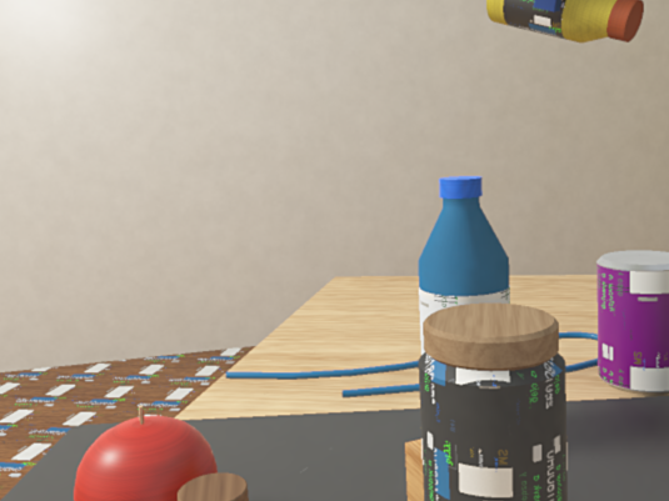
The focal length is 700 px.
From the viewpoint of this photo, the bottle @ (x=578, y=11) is 0.48 m away.
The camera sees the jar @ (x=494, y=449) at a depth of 0.30 m.
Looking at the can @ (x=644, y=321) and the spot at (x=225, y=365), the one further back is the spot at (x=225, y=365).
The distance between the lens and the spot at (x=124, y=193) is 2.66 m.
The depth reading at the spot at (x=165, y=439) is 0.39 m.
